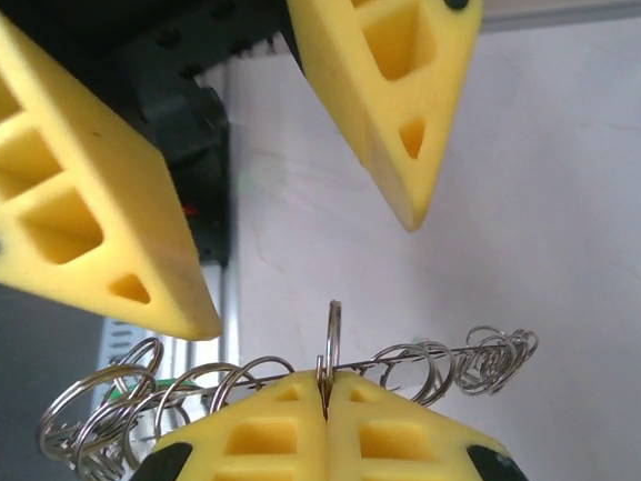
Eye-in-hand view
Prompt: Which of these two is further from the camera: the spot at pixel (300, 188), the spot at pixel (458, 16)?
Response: The more distant is the spot at pixel (300, 188).

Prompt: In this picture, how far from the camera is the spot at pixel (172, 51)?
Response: Approximately 11.4 centimeters.

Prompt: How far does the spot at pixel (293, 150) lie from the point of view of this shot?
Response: The depth is 50.3 centimeters.

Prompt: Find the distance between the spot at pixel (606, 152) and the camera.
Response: I'd say 48.0 centimeters.

